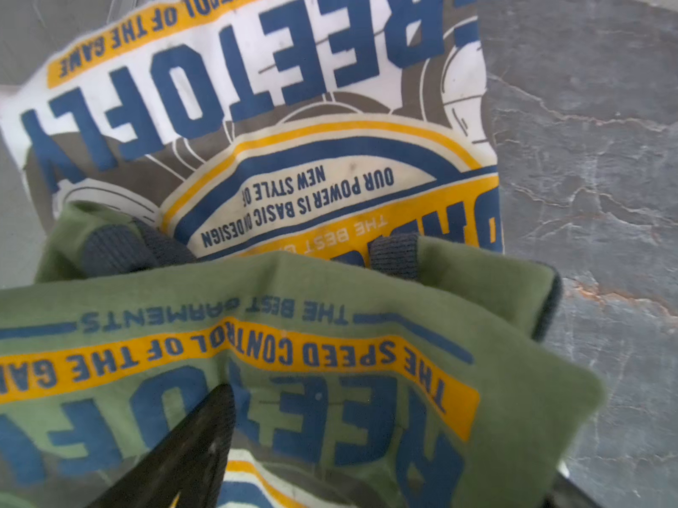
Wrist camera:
* **point x=130, y=205 distance from viewpoint:** 121 mm.
* **deeper object, point x=143, y=99 vs point x=644, y=488:** Point x=644, y=488.
* **point x=441, y=167 depth:** 117 mm.
* **further back: point x=273, y=164 or point x=146, y=416:** Point x=273, y=164.
